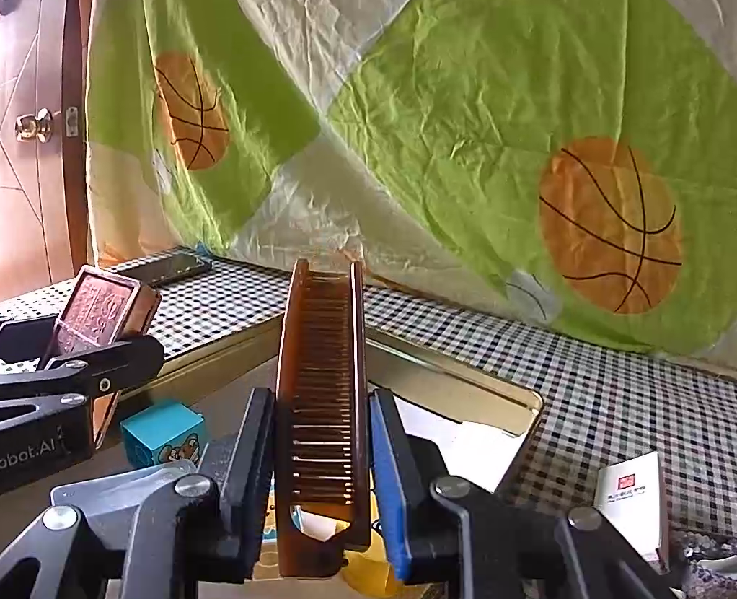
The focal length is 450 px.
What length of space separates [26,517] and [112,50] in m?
0.65

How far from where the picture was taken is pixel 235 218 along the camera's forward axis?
1.755ft

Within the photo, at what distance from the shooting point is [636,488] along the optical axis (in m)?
0.20

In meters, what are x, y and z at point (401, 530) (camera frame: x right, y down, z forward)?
(0.007, 0.042, 0.073)

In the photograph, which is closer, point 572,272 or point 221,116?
point 572,272

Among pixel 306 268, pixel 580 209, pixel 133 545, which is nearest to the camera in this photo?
pixel 133 545

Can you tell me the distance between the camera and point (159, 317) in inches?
16.24

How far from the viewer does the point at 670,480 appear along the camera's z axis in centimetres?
24.2

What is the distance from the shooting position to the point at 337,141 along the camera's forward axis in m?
0.47

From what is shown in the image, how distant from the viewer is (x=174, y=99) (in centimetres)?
50.3

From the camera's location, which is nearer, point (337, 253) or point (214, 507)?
point (214, 507)

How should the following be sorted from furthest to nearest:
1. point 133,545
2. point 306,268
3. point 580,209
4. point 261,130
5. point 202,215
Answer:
point 202,215 > point 261,130 > point 580,209 > point 306,268 > point 133,545

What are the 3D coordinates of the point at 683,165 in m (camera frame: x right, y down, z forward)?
(0.288, -0.115, 0.313)

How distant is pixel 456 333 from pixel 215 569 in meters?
0.39

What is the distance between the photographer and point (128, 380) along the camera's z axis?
0.479 feet

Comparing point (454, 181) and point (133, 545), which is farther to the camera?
point (454, 181)

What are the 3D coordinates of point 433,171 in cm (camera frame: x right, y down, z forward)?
(6.6, -12.5, 42.3)

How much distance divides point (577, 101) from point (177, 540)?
0.41m

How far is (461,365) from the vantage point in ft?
0.94

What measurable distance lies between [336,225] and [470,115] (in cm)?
20.0

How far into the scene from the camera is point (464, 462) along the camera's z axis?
257 millimetres

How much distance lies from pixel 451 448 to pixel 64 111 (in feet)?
2.49

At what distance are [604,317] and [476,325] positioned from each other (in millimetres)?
135
